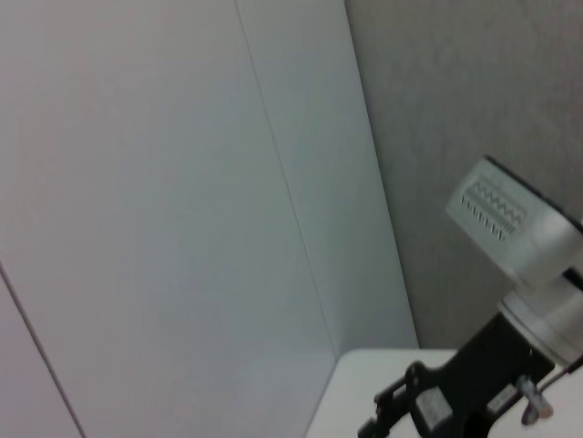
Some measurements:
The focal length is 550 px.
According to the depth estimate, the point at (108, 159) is 40.2 cm from the camera.
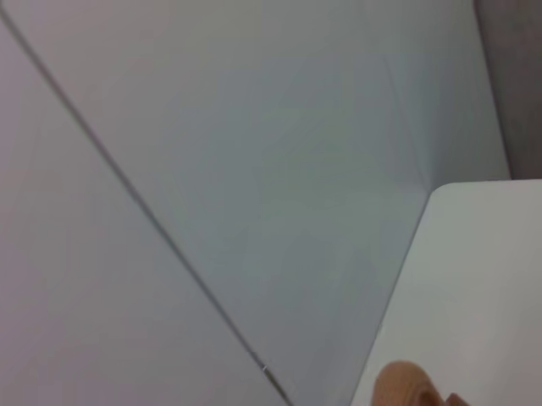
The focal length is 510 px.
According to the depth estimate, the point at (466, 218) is 65.7 cm from the camera.
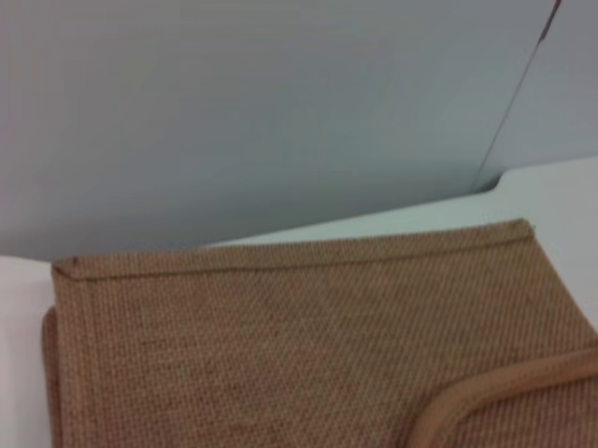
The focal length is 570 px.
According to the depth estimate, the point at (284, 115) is 34.7 cm from the camera.
